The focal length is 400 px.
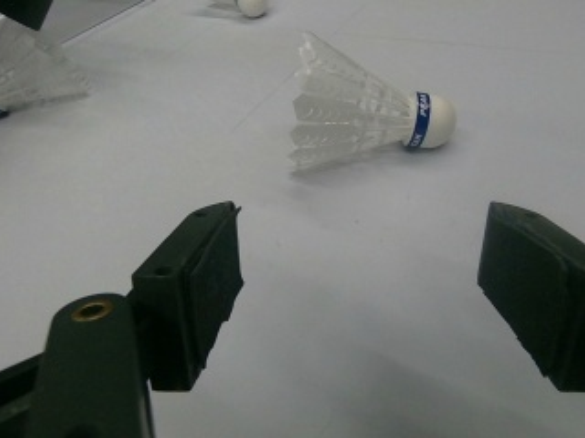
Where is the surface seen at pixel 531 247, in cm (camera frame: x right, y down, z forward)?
(4.7, 0.6, 7.4)

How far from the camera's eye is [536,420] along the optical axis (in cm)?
10.8

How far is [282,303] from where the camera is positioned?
15.1 centimetres

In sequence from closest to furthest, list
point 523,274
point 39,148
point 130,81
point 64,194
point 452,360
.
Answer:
point 523,274 < point 452,360 < point 64,194 < point 39,148 < point 130,81

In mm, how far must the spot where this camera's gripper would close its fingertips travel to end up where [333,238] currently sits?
57

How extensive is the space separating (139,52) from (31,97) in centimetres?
9.1

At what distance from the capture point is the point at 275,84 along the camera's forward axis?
26.8 centimetres

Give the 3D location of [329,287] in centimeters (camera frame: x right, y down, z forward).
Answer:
(1.5, 2.6, 15.2)

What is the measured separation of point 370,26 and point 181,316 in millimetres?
301

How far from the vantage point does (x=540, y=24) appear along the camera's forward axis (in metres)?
0.263

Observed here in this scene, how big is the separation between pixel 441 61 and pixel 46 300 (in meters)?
0.255

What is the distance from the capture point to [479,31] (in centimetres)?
27.1

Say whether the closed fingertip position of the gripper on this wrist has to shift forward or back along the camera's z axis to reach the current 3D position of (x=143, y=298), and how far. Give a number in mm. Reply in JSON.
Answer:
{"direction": "back", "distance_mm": 40}

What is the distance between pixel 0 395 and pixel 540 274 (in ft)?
0.306

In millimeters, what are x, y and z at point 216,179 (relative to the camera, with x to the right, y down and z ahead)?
(-39, -20, 210)

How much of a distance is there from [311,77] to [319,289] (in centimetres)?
8.6

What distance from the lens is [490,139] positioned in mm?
192

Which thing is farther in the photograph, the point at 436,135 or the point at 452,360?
the point at 436,135

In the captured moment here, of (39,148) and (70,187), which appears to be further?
(39,148)

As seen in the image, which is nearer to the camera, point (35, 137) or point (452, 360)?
point (452, 360)

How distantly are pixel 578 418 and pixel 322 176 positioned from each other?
13.7 centimetres

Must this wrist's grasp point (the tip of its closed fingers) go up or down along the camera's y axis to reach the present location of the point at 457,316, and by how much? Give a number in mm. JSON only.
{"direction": "down", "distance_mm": 28}

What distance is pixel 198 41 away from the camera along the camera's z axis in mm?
342

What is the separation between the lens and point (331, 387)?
126 mm

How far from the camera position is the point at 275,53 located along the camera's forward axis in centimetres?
30.1

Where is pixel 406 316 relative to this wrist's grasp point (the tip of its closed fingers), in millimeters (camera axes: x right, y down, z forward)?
(21, 28, 26)

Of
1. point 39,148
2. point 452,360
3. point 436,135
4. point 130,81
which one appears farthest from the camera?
point 130,81
